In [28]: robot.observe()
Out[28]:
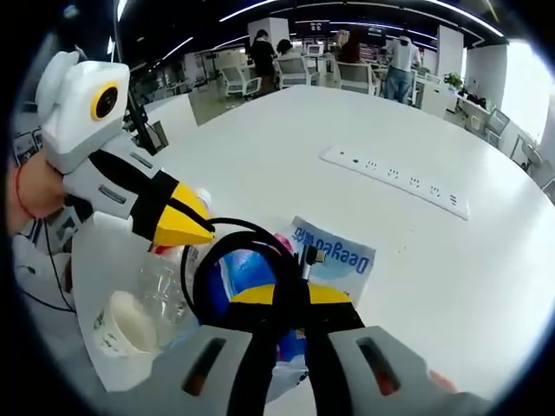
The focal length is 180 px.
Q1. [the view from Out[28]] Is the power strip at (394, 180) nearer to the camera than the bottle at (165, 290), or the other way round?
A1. The bottle is nearer.

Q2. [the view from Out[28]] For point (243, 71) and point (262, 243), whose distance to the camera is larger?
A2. Looks like point (243, 71).

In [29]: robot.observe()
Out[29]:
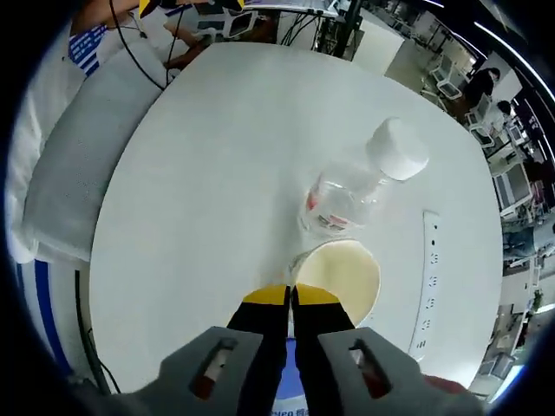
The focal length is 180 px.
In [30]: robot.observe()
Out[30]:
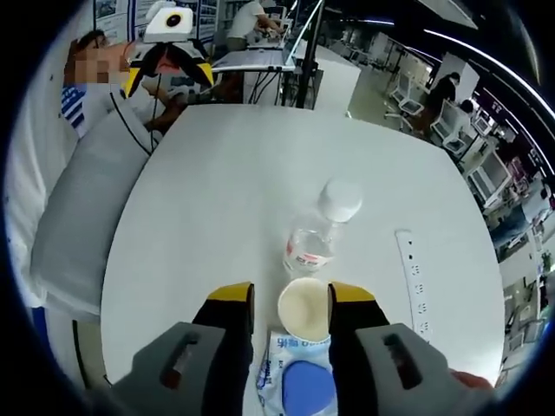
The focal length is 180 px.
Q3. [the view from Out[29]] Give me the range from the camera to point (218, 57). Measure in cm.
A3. Around 34.6 cm.

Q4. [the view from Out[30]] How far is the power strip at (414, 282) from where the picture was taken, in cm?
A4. Somewhere near 26.8 cm.

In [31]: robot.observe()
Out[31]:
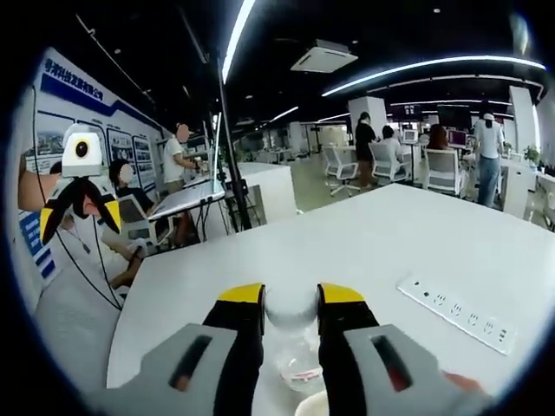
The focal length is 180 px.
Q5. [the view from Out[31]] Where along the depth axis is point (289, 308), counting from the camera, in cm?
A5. The depth is 8.7 cm.

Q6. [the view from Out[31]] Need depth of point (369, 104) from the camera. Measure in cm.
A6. Maybe 427.5 cm.

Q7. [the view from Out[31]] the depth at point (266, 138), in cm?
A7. It's about 514.6 cm away.

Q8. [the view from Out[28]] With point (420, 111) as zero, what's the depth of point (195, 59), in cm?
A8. About 300.6 cm further away.

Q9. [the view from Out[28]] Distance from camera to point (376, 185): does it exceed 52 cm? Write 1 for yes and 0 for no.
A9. 0

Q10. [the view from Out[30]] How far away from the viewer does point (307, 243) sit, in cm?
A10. Close to 17.1 cm.

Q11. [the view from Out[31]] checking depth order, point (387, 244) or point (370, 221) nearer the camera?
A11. It's point (387, 244).

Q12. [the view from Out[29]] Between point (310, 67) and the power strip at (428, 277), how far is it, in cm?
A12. Roughly 52.4 cm in a straight line.

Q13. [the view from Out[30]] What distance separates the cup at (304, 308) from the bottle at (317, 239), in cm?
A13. Somewhere around 7.6 cm.

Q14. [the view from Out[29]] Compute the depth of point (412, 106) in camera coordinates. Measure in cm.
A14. 39.0 cm.

